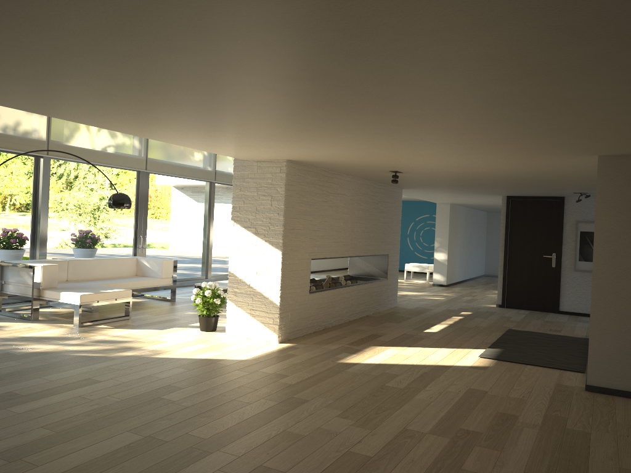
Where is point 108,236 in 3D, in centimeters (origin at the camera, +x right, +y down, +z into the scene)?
(-335, 11, 884)

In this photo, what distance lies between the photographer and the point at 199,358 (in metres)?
5.00

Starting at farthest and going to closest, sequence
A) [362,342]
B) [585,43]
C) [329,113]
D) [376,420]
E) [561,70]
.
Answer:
[362,342]
[376,420]
[329,113]
[561,70]
[585,43]

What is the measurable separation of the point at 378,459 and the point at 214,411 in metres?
1.20

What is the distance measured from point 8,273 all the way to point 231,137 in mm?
4069

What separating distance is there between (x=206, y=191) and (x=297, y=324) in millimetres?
5521

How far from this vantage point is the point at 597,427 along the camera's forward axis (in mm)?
3665

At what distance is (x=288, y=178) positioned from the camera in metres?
5.82

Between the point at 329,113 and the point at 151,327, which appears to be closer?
the point at 329,113

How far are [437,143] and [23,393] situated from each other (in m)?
3.52

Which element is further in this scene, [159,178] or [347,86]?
[159,178]

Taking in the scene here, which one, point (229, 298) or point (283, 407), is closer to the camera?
point (283, 407)

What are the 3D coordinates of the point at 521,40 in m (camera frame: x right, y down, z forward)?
(0.74, -0.68, 1.96)

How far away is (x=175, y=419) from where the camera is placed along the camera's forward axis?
3.44m

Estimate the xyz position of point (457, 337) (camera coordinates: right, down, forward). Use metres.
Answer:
(1.72, 1.31, 6.62)

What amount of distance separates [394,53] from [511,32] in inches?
18.0

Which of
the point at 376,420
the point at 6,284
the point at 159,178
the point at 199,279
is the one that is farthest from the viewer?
the point at 199,279

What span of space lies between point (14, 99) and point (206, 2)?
87.6 inches

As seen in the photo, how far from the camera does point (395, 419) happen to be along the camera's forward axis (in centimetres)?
362

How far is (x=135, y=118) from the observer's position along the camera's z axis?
3.83 metres

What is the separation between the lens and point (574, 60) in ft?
7.04

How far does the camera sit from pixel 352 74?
2.48 m

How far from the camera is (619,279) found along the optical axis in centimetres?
442
